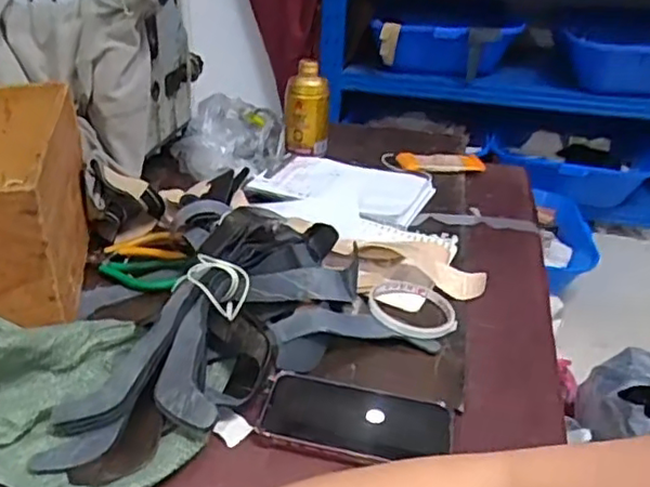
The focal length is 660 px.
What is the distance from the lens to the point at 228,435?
524mm

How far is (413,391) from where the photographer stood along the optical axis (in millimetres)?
562

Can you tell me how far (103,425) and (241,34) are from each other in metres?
1.961

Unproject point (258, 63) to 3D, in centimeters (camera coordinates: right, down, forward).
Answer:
(-23.7, -64.2, 234.7)

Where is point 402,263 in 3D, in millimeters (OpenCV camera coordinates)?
(83, 22, 720)

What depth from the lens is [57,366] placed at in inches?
21.04

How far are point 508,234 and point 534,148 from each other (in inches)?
72.31

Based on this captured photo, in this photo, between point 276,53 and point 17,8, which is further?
point 276,53

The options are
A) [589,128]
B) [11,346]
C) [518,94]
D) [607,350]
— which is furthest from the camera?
[589,128]

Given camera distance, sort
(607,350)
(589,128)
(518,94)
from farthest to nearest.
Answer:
1. (589,128)
2. (518,94)
3. (607,350)

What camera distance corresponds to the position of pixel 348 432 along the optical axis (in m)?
0.541

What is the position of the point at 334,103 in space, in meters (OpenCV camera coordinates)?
(0.031, -0.486, 2.300)

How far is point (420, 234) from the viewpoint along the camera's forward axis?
0.783m

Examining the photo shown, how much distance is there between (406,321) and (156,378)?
9.63 inches

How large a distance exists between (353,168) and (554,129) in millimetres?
1804

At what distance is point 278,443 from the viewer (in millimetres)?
505

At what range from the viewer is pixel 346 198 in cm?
83.2

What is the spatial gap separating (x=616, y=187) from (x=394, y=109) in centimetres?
79.4

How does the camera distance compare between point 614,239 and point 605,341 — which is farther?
point 614,239

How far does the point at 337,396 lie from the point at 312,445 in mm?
60

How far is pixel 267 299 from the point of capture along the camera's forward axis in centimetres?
59.7

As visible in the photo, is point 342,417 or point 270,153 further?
point 270,153

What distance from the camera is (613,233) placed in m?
2.275
